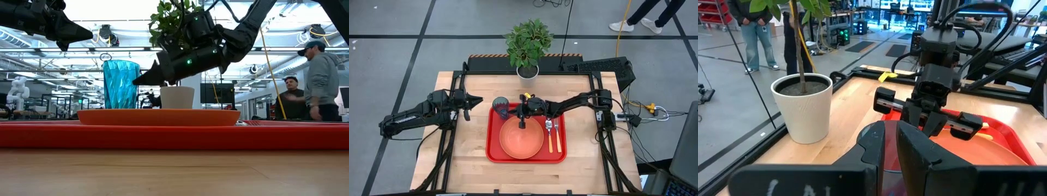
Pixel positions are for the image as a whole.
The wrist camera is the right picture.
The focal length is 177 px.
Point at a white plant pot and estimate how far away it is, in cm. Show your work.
Position in the image: (803, 108)
Endpoints: (780, 110), (830, 106)
Apparent span = √((830 - 780)² + (110 - 106)²) = 50 px
Actual span ≈ 10.5 cm
Depth = focal length · actual span / apparent span = 177 · 10.5 / 50 = 37.2 cm
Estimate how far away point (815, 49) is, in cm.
413.6
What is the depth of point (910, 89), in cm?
73.5
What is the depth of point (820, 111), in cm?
39.2
